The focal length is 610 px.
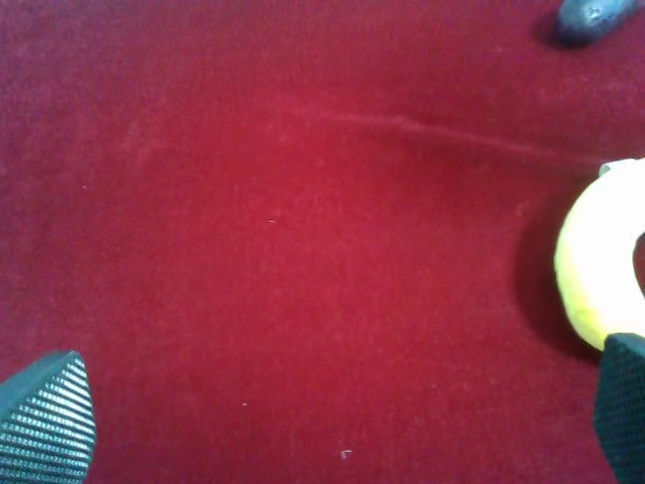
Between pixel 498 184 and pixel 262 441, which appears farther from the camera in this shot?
pixel 498 184

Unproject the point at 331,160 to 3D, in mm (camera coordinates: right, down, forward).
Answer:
(4, -62, 464)

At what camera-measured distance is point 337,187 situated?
0.450m

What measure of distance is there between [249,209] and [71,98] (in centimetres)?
18.4

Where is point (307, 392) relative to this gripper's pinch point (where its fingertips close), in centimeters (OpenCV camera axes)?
(-1.4, 6.0, 24.3)

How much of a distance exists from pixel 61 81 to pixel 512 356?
0.405 metres

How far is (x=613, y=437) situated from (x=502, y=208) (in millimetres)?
342

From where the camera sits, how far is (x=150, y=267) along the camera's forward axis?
408mm

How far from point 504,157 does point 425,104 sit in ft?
0.257

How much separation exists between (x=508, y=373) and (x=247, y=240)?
0.620 feet

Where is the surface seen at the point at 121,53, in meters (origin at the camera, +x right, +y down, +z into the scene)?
(-0.173, -0.161, 0.525)

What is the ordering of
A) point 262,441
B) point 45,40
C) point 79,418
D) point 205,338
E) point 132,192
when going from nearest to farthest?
point 79,418
point 262,441
point 205,338
point 132,192
point 45,40

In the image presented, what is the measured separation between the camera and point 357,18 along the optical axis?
1.837 ft

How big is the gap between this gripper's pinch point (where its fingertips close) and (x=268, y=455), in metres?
0.243

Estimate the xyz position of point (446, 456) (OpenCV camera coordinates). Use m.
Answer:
(0.068, 0.119, 0.346)

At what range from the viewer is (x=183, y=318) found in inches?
15.29

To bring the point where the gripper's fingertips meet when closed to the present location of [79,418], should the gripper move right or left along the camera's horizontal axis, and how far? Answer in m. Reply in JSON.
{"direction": "left", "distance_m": 0.049}

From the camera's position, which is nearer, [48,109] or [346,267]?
[346,267]

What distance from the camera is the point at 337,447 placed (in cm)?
34.6

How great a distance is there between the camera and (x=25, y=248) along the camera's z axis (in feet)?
1.361

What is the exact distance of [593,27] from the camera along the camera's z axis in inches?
20.81

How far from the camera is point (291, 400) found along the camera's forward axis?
36.0cm

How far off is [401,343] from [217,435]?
4.81 inches

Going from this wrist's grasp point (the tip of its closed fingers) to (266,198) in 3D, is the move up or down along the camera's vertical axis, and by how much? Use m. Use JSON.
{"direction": "up", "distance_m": 0.061}

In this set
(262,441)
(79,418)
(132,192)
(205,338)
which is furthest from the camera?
(132,192)

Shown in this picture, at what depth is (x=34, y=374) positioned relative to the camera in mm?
104

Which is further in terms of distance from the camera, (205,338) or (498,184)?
(498,184)
